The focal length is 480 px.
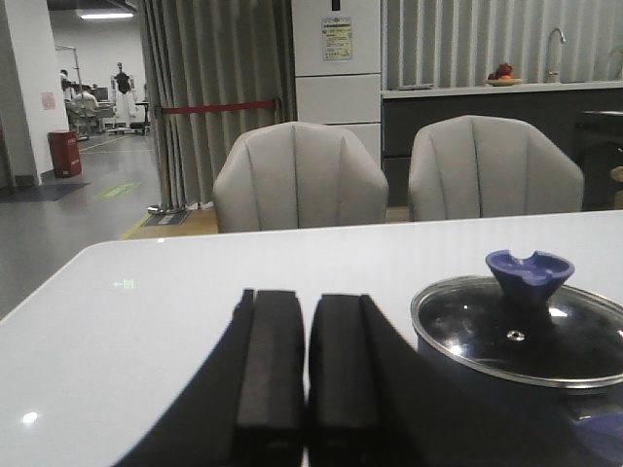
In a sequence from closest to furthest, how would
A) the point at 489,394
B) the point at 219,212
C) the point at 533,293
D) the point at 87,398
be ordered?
1. the point at 489,394
2. the point at 533,293
3. the point at 87,398
4. the point at 219,212

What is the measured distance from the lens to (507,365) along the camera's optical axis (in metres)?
0.31

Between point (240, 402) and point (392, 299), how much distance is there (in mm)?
560

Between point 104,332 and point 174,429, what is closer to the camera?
point 174,429

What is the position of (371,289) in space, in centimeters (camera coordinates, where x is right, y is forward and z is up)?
(8.0, 64.6, -10.5)

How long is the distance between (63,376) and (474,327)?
1.291 ft

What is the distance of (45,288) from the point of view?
0.69 meters

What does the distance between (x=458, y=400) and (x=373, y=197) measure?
1215 millimetres

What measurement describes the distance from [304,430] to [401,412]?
1.6 cm

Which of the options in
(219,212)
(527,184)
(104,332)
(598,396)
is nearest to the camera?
(598,396)

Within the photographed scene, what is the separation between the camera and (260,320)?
9.9 cm

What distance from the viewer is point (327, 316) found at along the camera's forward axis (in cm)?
10.3

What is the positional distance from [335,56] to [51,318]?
2.66 metres

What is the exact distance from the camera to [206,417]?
7.1 cm

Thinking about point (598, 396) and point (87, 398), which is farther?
point (87, 398)

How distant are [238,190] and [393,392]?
3.988 feet

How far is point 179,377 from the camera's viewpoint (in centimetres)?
46.6

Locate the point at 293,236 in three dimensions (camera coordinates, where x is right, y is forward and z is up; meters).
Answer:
(-0.035, 0.882, -0.046)

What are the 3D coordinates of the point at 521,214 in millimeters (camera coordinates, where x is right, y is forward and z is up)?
(585, 1346, -7)

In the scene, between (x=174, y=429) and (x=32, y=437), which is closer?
(x=174, y=429)

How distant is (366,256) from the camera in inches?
30.29

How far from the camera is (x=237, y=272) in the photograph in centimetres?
72.1

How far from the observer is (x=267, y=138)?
4.428 feet
